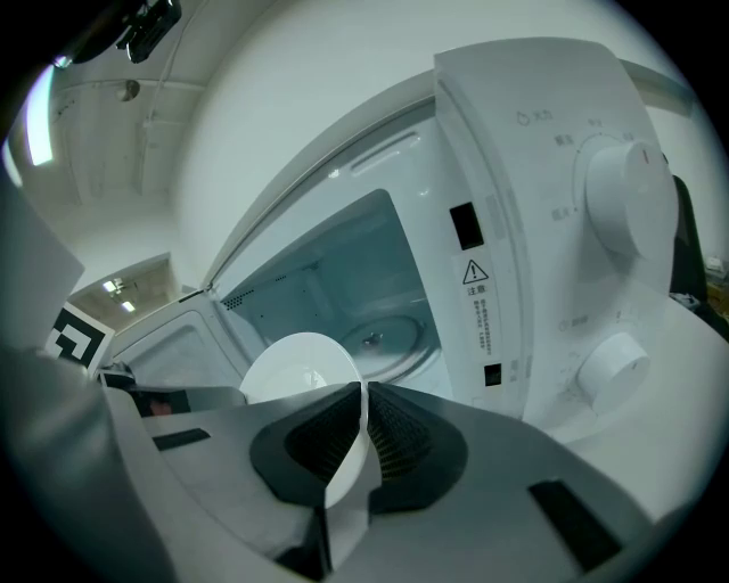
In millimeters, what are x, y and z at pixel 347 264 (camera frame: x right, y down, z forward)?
(-43, -75, 421)

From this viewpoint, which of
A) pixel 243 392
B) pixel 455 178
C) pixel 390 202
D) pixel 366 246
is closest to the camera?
pixel 455 178

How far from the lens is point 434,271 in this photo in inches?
3.61

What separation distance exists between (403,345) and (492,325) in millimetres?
176

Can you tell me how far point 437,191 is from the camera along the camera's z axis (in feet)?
0.24

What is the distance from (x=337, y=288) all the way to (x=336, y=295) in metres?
0.02

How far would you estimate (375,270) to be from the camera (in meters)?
0.40

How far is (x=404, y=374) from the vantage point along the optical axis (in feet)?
0.64

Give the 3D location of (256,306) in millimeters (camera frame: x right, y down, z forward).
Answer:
(-194, 21, 279)

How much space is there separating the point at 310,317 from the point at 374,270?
0.19 meters

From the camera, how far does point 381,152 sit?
2.97 inches

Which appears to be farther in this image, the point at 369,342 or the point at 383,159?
the point at 369,342

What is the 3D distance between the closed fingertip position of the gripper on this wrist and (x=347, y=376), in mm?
23

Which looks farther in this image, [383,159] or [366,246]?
[366,246]

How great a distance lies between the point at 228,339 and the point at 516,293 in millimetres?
335

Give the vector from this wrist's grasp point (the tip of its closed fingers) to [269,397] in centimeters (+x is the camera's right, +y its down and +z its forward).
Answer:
(-8.9, 5.1, 3.9)

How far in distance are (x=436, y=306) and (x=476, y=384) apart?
0.07 m

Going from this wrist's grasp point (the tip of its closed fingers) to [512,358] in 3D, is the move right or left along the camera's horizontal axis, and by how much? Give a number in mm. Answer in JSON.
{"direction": "right", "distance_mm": 98}

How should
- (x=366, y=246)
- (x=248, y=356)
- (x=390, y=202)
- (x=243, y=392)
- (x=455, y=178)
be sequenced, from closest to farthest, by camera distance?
1. (x=455, y=178)
2. (x=390, y=202)
3. (x=243, y=392)
4. (x=248, y=356)
5. (x=366, y=246)

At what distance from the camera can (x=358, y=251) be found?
39.5cm

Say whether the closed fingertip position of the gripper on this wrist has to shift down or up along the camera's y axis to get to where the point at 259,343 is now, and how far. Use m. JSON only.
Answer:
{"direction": "down", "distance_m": 0.029}

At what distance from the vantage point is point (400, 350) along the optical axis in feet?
0.81

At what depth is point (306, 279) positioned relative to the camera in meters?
0.41

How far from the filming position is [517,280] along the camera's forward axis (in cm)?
6.6

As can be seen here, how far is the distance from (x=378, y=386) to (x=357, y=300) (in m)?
0.36

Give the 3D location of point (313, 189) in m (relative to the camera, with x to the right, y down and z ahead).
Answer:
(-0.033, -0.067, 0.098)

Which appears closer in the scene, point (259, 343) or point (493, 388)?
point (493, 388)
